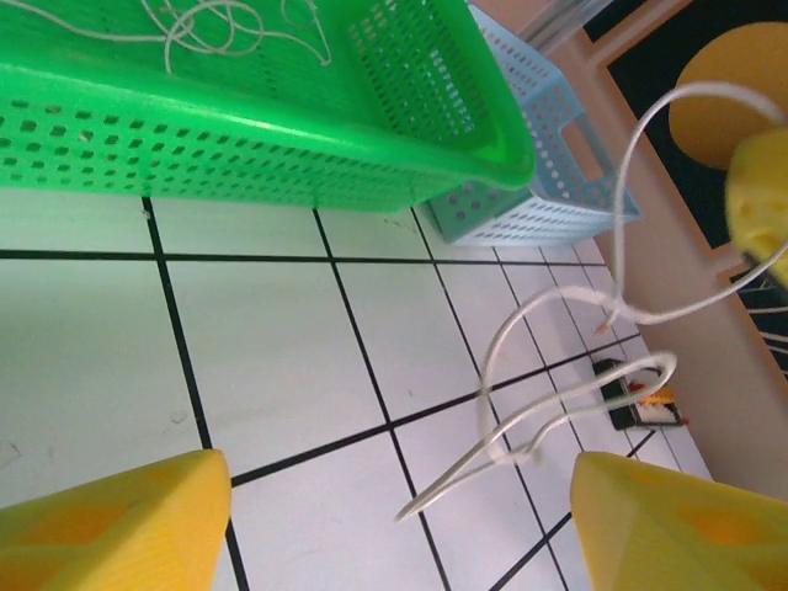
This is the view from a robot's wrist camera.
<question>Which half of a mirrored copy of this photo contains the part of the pale blue perforated plastic basket seen at (564, 208), right or left?</question>
<answer>Left.</answer>
<question>Where would the pale blue perforated plastic basket seen at (564, 208) land, bottom or top, once the image is given a quarter-turn counterclockwise?</question>
<answer>Top.</answer>
